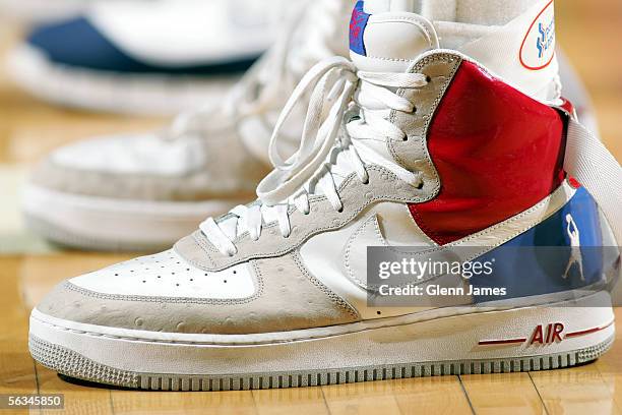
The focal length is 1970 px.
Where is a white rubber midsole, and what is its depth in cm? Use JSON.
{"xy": [344, 342], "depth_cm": 112.5}
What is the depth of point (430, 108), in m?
1.09
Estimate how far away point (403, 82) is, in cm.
109.3
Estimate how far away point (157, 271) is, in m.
1.14
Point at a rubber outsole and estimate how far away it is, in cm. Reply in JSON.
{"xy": [298, 379], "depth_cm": 112.8}
